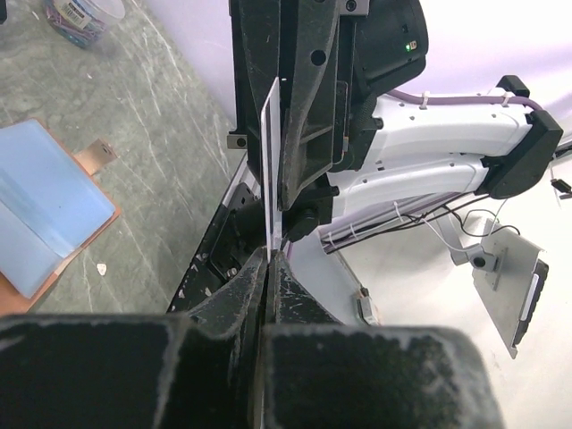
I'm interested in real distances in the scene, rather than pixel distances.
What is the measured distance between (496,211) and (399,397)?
3.038ft

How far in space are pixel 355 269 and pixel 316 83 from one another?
38.95 inches

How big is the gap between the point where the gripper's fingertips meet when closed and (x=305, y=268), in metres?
0.532

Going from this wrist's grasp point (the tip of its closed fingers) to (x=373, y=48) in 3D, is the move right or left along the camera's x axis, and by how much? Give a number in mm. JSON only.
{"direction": "right", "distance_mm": 65}

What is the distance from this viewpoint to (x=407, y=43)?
0.852ft

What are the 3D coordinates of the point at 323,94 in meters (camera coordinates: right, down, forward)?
(0.022, -0.068, 0.193)

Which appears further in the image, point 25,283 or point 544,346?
point 544,346

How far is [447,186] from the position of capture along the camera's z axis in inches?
16.81

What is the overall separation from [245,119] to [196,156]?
286 millimetres

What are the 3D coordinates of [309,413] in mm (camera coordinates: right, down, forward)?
(2, 16, 29)

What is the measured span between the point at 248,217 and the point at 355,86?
0.234m

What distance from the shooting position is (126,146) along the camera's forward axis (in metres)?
0.377

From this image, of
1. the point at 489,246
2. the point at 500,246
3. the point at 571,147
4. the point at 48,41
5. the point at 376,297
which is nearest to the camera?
the point at 48,41

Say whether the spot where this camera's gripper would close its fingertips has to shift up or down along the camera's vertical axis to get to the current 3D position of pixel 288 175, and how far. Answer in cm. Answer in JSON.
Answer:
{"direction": "up", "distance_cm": 3.7}

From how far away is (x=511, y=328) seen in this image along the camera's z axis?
0.606 meters

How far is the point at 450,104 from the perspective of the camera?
0.362m

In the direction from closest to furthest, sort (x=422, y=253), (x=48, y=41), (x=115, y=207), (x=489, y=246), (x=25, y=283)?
1. (x=25, y=283)
2. (x=115, y=207)
3. (x=48, y=41)
4. (x=489, y=246)
5. (x=422, y=253)

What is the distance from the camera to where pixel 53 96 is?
0.318m

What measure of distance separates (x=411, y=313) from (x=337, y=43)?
1147 mm

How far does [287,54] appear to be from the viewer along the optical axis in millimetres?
178

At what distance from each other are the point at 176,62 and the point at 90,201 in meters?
0.361

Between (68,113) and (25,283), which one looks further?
(68,113)

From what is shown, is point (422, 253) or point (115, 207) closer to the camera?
point (115, 207)

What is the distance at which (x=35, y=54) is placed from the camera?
321 mm

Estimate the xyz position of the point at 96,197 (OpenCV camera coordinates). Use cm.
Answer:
(-16.1, -1.6, 29.7)

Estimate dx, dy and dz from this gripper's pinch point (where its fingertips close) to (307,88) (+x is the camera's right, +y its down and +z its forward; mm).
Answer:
(10, -82, 21)

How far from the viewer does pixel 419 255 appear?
109.1 cm
